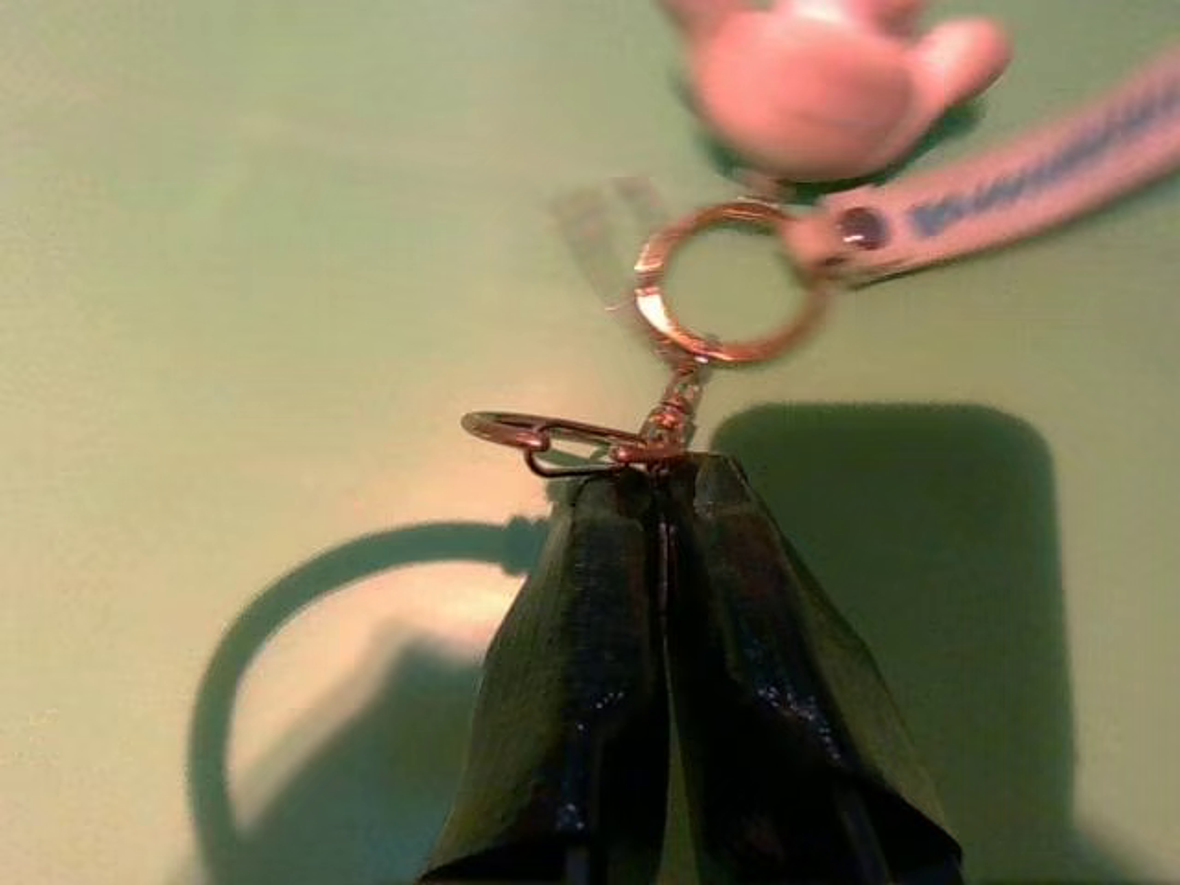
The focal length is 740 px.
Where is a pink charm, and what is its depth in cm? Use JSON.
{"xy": [821, 72], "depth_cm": 11.5}
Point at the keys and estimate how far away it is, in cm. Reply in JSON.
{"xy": [729, 286], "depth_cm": 11.9}
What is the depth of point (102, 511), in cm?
11.2
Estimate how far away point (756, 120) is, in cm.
11.7
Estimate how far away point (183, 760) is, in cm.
10.3
